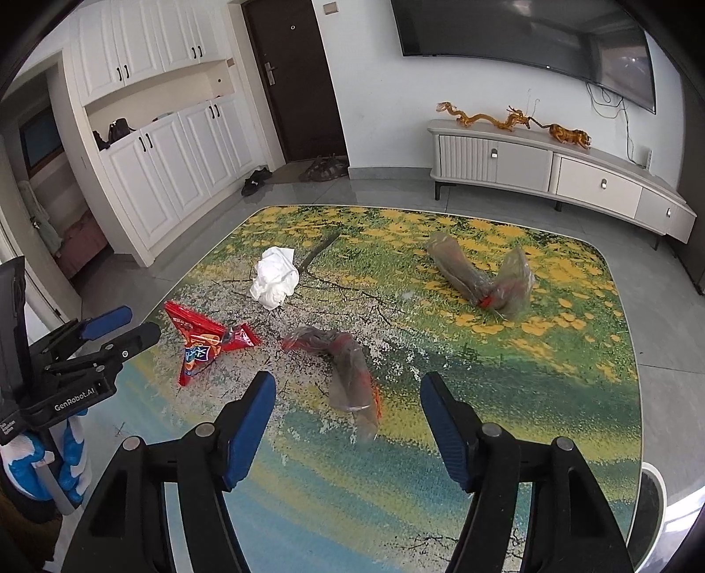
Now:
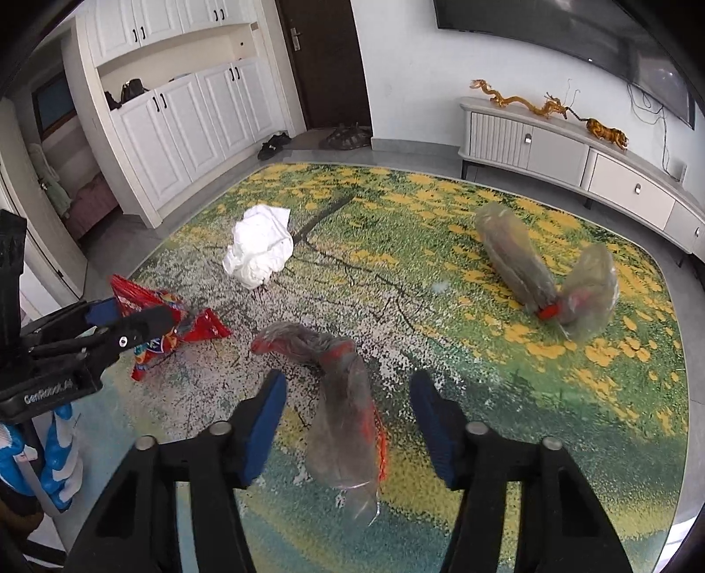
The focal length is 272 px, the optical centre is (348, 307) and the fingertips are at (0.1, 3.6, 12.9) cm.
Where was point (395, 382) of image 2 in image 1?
[381, 359]
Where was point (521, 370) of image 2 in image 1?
[469, 343]
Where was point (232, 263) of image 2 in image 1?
[258, 291]
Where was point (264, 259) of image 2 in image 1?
[280, 287]
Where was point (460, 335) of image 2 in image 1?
[423, 325]
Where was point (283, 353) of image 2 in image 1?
[303, 348]
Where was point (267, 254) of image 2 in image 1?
[282, 283]
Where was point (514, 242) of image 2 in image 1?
[455, 258]
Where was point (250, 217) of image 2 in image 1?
[267, 257]
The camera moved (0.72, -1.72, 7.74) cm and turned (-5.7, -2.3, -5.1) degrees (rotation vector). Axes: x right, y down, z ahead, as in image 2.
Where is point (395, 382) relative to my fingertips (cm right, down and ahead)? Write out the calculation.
In image 1: (381, 359)
Lens distortion: small
With the camera's turn undone = (381, 359) rotated by (5.7, 2.3, 5.1) degrees = (388, 335)
Shift in y = 335 − 382 = -47 px
Pixels from centre = 335 − 307 = 28 px
Depth = (focal length × move down − pixels from centre × move ahead) ÷ shift = (272 × (-1.72) − 28 × 7.74) ÷ (-47) = (-467.84 − 216.72) ÷ (-47) = -684.56 ÷ (-47) = 14.6 cm
Right of the camera ≈ 2.7 cm
Down from the camera ≈ 4.2 cm
Offset = (right, down, depth) − fingertips = (2.7, 4.2, 14.6) − (0.1, 3.6, 12.9) = (2.6, 0.6, 1.7) cm
Between the fingers? maybe
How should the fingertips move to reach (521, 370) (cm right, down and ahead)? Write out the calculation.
In image 1: (469, 343)
Lens distortion: too large to triangulate
Depth by eye ≈ 13.0 cm
Right of the camera ≈ 10.0 cm
Down from the camera ≈ 3.6 cm
Offset = (right, down, depth) − fingertips = (10.0, 3.6, 13.0) − (0.1, 3.6, 12.9) = (9.9, 0.0, 0.1) cm
Between the fingers? no
